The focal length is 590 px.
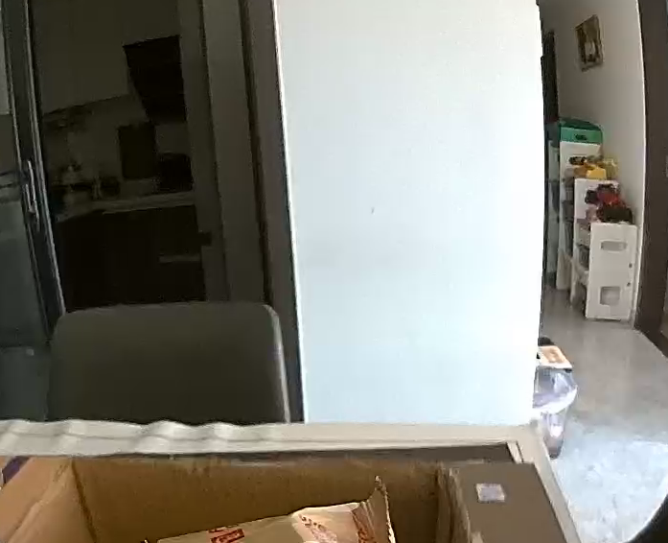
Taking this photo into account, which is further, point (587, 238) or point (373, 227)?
point (587, 238)

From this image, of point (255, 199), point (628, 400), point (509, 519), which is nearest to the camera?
point (509, 519)

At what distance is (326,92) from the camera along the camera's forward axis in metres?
1.316

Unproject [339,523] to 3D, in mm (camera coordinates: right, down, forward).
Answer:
(2, 47, 105)

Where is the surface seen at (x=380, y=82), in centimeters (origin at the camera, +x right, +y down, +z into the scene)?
(11.1, -43.5, 130.2)

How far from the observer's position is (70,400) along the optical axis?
80.1cm

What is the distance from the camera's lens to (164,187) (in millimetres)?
3659

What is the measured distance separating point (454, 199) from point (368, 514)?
1.289 meters

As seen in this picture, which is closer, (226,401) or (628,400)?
(226,401)

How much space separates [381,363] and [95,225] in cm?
265.9

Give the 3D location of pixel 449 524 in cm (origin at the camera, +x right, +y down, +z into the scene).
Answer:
(6.3, 13.0, 28.7)

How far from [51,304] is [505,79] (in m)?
1.377

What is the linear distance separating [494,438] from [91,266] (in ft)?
11.134

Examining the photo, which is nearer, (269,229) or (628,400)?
(269,229)

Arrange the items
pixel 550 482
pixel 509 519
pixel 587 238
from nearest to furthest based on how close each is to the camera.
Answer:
pixel 509 519 < pixel 550 482 < pixel 587 238

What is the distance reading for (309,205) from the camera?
138.0 centimetres

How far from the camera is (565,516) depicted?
1.583 feet

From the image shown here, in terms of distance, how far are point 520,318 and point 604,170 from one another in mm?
2668

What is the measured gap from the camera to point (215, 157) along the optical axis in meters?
1.631

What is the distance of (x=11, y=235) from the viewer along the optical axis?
161.5 centimetres

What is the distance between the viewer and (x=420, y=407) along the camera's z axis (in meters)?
1.469

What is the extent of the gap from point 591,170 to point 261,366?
3433 millimetres

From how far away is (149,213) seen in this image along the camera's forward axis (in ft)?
11.397
